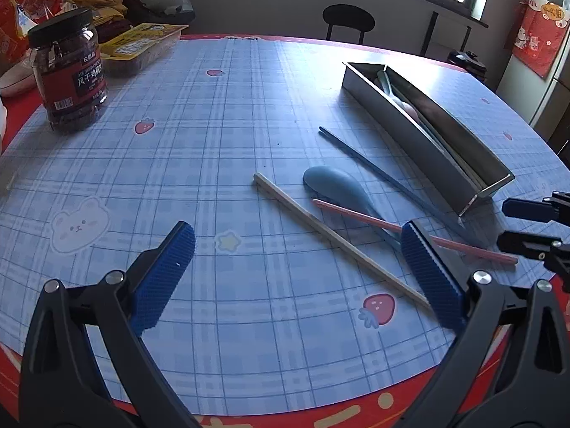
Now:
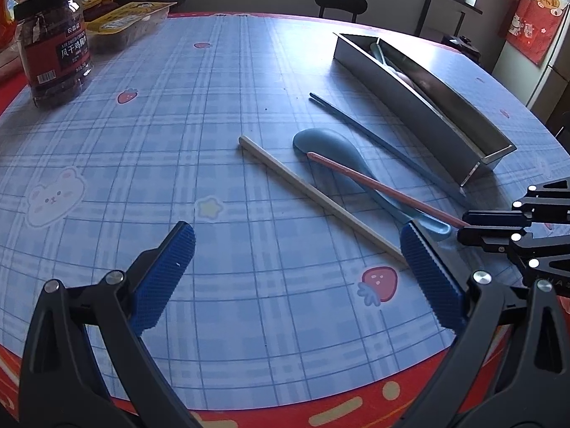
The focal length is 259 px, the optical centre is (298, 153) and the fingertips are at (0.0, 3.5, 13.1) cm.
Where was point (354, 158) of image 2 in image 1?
[359, 193]
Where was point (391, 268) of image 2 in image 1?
[390, 295]
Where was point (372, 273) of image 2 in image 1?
[373, 299]
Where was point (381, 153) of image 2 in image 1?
[385, 186]
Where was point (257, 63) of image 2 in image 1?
[268, 94]
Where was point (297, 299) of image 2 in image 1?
[306, 322]
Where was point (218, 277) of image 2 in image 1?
[238, 303]
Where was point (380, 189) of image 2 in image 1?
[383, 225]
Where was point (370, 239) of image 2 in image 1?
[372, 269]
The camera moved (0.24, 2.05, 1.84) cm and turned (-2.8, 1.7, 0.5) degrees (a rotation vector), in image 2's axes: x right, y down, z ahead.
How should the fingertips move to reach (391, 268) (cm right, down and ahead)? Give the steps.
Same point in image 1: (390, 295)
Lens distortion: too large to triangulate
Depth ≈ 14.7 cm
Right of the camera ≈ 6.0 cm
Down from the camera ≈ 7.4 cm
From the fingertips = (right, down, depth) - fingertips = (6.0, 7.4, 14.7) - (0.0, 3.5, 13.1) = (6.0, 3.9, 1.6) cm
Between the fingers? no
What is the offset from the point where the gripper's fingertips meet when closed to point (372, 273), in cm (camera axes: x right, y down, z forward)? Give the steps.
Same point in image 1: (373, 299)
Lens distortion: too large to triangulate
Depth ≈ 14.4 cm
Right of the camera ≈ 4.7 cm
Down from the camera ≈ 7.5 cm
From the fingertips = (right, down, depth) - fingertips = (4.7, 7.5, 14.4) - (0.0, 3.5, 13.1) = (4.7, 4.0, 1.3) cm
Between the fingers? no
